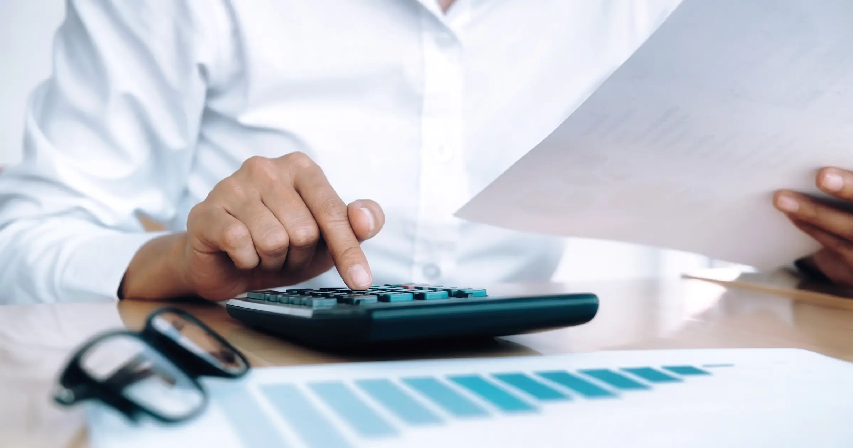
- the depth at the black eyeglasses at column 151, row 368?
- about 14.4 inches
- Which sits in front relative to the camera, the black calculator at column 405, row 312 or the eyeglass lens at column 143, row 376?
- the eyeglass lens
- Depth of point column 302, row 228 from the viewer?
- about 23.2 inches
- What is the distance between the camera and point column 733, row 95?
- about 24.8 inches
